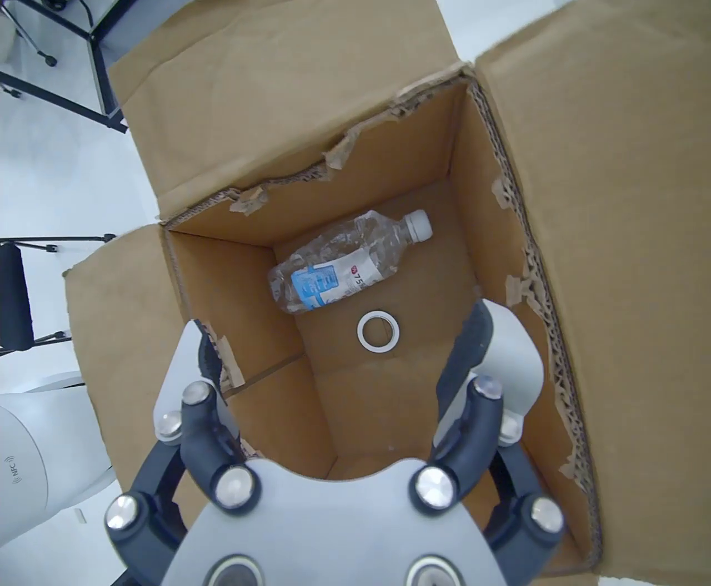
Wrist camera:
* **farther one between the point at <619, 251> and the point at <179, 193>:** the point at <179, 193>
* **estimated 3D distance, the point at <569, 91> to the point at <619, 251>:** 71 mm
* **nearest to cam (the point at <226, 324>|the point at <574, 333>):** the point at <574, 333>
* **the point at <372, 262>–the point at <574, 333> distance:** 176 mm
* **camera-to-point at <197, 166> distance:** 189 mm
* **the point at <569, 91> distance to camera:** 101 mm
* **the point at <372, 262> range from camera:** 264 mm
